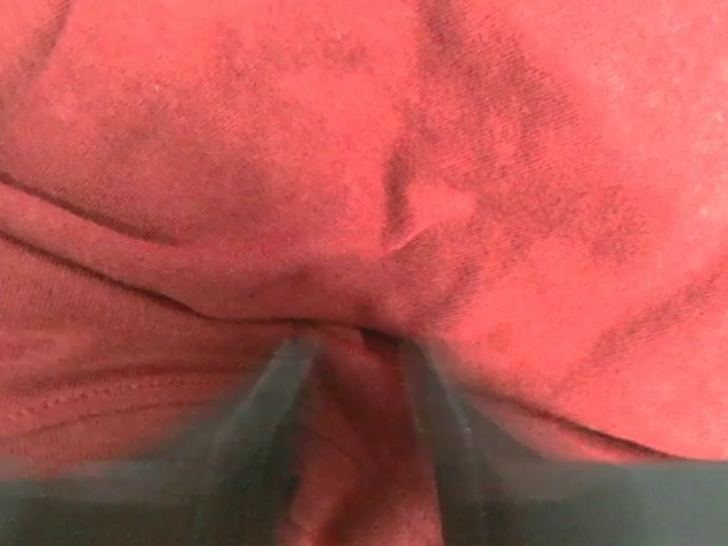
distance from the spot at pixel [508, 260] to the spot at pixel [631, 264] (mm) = 27
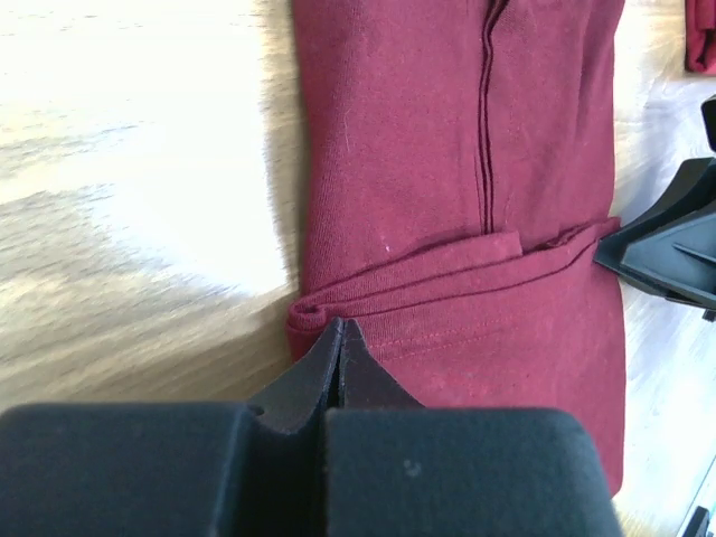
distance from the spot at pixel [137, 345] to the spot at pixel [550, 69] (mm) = 221
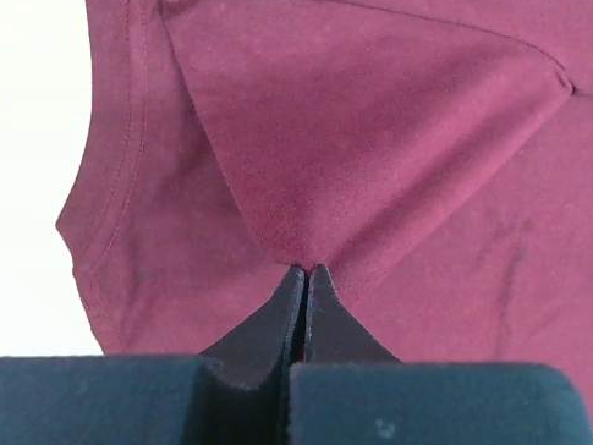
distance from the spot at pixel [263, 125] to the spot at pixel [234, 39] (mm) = 39
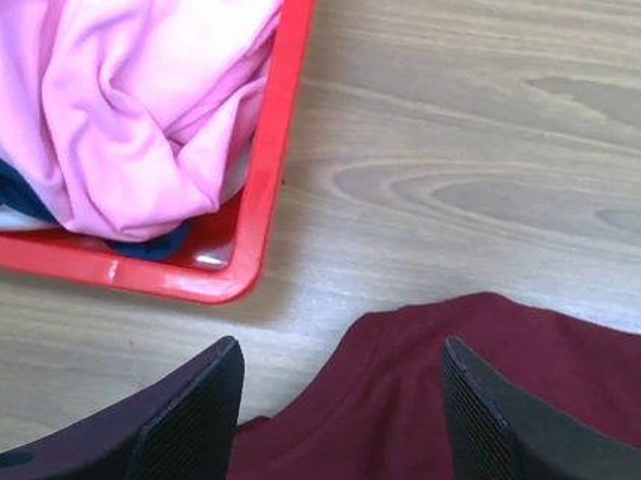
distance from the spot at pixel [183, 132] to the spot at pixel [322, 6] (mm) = 125
